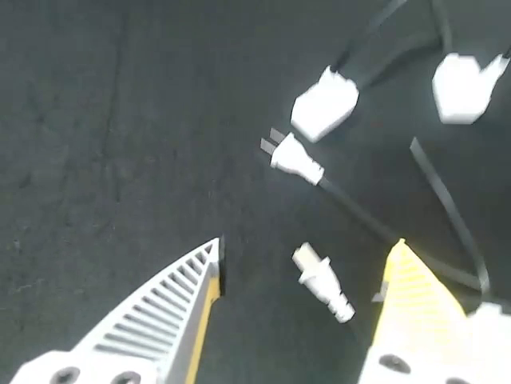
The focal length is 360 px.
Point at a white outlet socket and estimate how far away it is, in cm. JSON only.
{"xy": [323, 108], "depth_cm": 27.2}
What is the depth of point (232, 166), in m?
0.270
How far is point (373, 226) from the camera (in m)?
0.258
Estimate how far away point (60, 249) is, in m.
0.244
